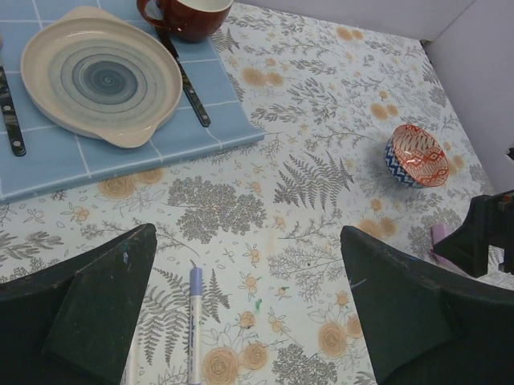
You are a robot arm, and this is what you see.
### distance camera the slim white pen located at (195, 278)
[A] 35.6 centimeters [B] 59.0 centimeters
[A]

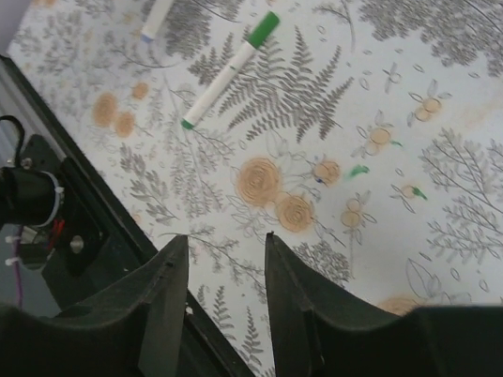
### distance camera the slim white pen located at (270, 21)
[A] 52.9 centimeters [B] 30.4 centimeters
[B]

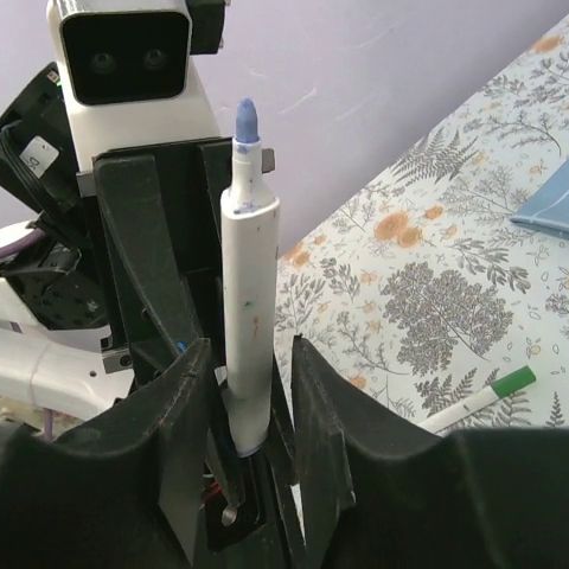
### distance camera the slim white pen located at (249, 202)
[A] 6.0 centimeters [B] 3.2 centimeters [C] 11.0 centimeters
[C]

